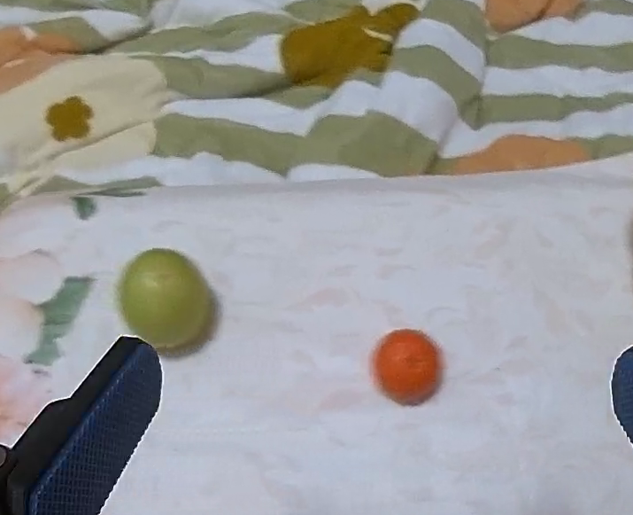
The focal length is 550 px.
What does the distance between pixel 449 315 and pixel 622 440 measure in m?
0.12

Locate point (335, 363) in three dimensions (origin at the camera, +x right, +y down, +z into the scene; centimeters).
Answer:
(0.9, 5.8, 29.7)

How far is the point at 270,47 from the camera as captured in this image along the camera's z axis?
0.70m

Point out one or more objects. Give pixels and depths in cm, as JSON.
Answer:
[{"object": "loose green apple", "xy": [163, 298], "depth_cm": 27.8}, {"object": "small mandarin", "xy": [407, 365], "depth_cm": 26.3}]

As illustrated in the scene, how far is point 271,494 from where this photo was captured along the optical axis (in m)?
0.26

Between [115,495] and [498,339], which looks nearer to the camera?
[115,495]

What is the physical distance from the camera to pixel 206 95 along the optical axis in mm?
692

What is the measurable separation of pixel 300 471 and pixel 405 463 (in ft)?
0.17

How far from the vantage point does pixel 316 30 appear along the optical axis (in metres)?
0.71

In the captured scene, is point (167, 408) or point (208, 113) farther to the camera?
point (208, 113)

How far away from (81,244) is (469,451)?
0.28 meters

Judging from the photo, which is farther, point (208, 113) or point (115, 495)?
point (208, 113)

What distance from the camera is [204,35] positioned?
75.8 cm

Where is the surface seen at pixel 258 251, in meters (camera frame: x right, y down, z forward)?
(-0.037, -0.004, 0.342)

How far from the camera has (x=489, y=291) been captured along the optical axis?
312 mm

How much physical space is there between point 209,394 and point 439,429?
0.408 feet

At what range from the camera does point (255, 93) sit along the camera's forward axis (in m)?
0.70

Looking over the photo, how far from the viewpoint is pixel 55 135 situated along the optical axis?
2.168ft
